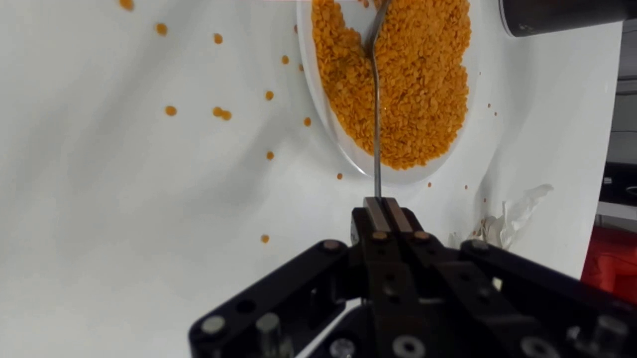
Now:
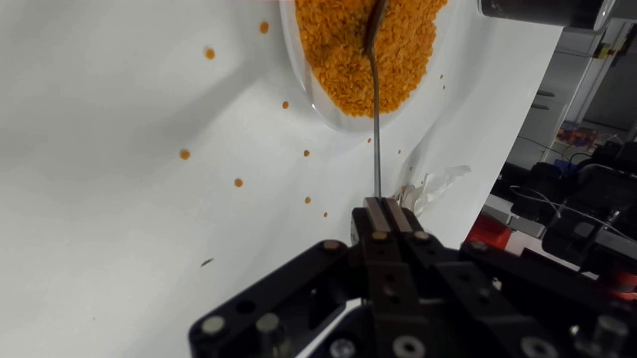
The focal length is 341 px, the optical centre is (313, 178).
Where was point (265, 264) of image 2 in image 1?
hidden
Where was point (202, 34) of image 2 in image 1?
[260, 143]
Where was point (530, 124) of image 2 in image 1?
[628, 114]
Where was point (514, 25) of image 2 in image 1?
[556, 32]
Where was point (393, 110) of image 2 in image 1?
[443, 152]
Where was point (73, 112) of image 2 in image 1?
[181, 226]
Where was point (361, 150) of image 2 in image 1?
[424, 196]
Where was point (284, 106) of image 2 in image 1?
[339, 177]
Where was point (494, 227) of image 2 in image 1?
[626, 239]
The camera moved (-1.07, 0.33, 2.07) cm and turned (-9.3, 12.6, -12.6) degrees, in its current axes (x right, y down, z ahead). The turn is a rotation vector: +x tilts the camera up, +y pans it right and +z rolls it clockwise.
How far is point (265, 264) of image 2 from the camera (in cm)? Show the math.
Match in image 1: hidden, so can't triangulate
Depth by eye ≈ 22.4 cm
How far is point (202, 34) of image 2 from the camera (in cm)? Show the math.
Match in image 1: (260, 143)
Lens distortion: small
Without the rotation = (260, 143) rotated by (9.3, -12.6, 12.6) degrees = (193, 61)
Disparity in y = 61 - 34 = 27 px
Pixels from centre = 61 - 178 = -117 px
Depth = (focal length · move down - pixels from centre · move ahead) / disparity = (341 · 0.33 - (-117) · 2.07) / 27 = (112.53 - (-242.19)) / 27 = 354.72 / 27 = 13.1 cm
